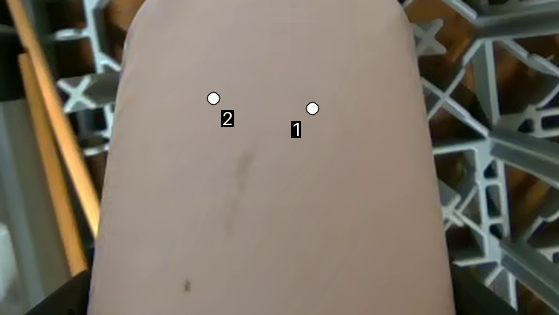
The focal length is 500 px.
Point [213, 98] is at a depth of 7.6 cm.
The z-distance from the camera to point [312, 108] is 7.6 cm.
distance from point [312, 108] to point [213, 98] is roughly 1.5 cm
